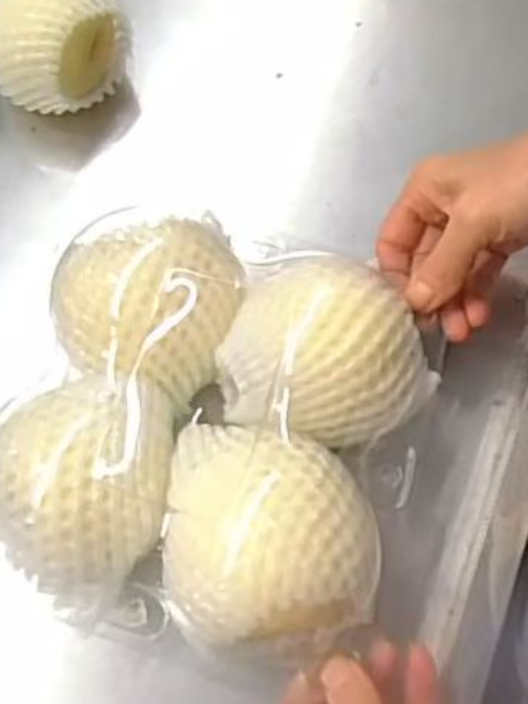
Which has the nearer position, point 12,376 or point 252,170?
point 12,376

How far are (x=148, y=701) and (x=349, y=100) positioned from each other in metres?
0.35

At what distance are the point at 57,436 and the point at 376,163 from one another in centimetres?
26.7

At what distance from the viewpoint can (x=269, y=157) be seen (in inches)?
20.32

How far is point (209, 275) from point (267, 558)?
0.13 meters

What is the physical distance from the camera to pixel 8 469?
0.37 m

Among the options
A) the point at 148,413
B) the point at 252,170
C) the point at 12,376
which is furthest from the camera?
the point at 252,170

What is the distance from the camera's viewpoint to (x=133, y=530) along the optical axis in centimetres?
37.2

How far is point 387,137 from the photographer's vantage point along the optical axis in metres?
0.52

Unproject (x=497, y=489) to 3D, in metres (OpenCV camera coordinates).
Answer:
(0.113, 0.065, 0.442)

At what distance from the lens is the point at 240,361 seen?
14.65 inches

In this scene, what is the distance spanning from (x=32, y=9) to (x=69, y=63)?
37 mm

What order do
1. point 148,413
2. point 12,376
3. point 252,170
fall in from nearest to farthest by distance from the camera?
1. point 148,413
2. point 12,376
3. point 252,170

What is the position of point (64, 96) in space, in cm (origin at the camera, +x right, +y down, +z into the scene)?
(-11.7, -14.9, 46.9)

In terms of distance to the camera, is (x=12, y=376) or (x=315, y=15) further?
(x=315, y=15)

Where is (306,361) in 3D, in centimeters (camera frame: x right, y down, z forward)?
(1.8, 0.3, 37.6)

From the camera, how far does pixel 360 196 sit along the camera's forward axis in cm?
51.0

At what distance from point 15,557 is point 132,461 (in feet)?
0.21

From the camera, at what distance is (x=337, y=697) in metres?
0.36

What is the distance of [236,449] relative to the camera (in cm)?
37.3

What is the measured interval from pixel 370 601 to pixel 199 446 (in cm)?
9.4

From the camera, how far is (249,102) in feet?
1.72

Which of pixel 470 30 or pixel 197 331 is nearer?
pixel 197 331
